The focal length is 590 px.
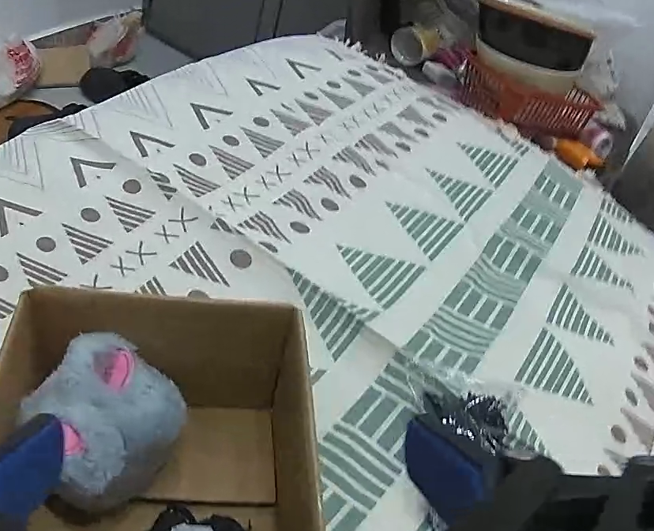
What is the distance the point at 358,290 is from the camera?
1.505ft

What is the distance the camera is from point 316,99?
63.7 centimetres

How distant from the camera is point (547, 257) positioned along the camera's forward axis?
539mm

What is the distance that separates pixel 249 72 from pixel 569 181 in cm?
39.6

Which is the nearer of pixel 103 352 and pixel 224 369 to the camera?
pixel 103 352

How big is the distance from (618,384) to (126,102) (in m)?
0.536

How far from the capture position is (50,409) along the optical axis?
242mm

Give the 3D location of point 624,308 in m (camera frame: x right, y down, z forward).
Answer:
(0.287, 0.038, 0.512)

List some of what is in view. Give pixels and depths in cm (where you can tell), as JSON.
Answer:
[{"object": "grey plush toy", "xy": [109, 427], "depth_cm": 24.8}, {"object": "open cardboard box", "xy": [291, 387]}, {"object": "patterned bedspread", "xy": [164, 198], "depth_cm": 46.5}]

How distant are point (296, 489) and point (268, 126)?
0.406 meters

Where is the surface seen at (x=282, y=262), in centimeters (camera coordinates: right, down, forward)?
(-3.3, -0.2, 43.0)

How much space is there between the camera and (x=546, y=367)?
43.0 cm

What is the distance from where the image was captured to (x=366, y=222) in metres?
0.519

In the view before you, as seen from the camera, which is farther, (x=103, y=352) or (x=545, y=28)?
(x=545, y=28)

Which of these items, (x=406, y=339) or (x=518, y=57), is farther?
(x=518, y=57)

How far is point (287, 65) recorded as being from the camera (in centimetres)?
67.8

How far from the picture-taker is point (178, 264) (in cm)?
43.0

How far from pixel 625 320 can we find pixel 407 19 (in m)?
0.572
